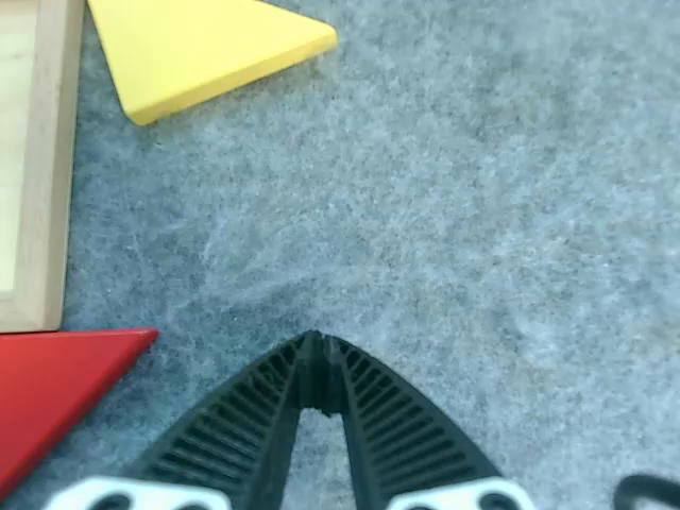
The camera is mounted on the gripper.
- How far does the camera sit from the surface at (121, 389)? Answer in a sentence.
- It's about 14.0 cm away.
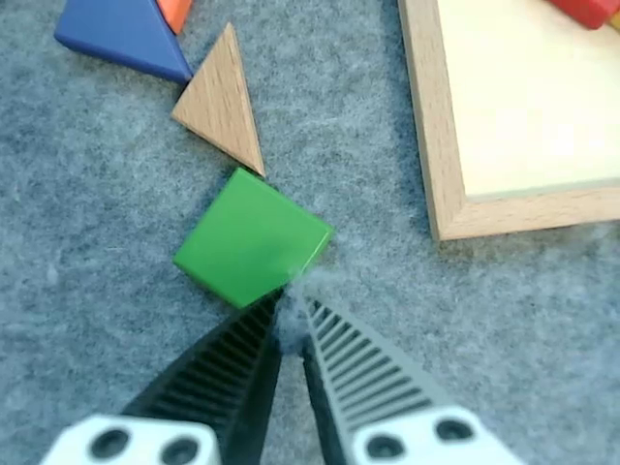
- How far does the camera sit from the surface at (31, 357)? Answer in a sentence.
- It's about 14.0 cm away.
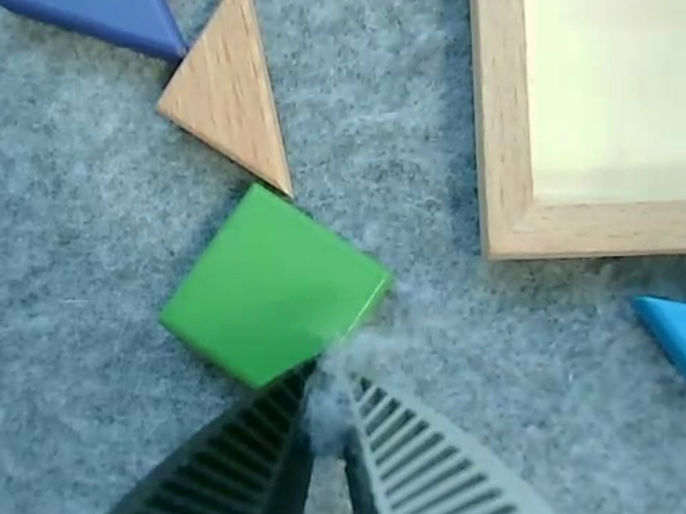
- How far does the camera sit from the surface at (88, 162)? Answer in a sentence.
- It's about 14.6 cm away.
